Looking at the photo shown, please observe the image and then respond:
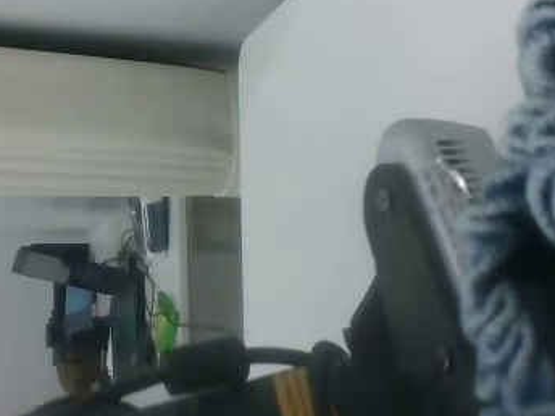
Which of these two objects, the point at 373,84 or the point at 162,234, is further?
the point at 162,234

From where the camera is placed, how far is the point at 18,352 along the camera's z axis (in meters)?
3.328

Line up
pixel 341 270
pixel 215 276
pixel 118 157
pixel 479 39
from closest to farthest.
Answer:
pixel 479 39 < pixel 341 270 < pixel 118 157 < pixel 215 276

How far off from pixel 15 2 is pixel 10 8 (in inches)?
0.91

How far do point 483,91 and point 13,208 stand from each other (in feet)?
8.204

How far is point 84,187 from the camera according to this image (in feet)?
3.640

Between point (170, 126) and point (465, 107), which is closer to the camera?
point (465, 107)

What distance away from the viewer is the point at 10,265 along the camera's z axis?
3.281 m

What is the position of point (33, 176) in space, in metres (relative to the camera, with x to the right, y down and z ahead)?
(-0.269, -0.035, 1.067)

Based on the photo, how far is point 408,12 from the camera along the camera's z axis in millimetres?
654

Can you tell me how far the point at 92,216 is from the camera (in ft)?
9.350

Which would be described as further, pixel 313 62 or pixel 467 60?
pixel 313 62

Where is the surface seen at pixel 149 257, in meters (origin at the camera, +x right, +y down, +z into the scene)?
(-0.277, 0.107, 2.110)

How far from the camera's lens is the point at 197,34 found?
3.548ft

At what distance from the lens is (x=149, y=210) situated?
1942 mm

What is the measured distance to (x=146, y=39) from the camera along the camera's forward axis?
1.097m

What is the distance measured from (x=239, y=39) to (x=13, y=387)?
2536 mm

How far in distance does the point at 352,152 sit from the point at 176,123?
0.400m

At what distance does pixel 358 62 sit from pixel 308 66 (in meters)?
0.102

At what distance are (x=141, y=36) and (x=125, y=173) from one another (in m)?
0.153

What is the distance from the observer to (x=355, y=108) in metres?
0.734

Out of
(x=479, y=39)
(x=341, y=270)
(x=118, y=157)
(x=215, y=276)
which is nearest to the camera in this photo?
(x=479, y=39)

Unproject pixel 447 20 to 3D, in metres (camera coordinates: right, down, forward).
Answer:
(0.101, -0.113, 0.607)
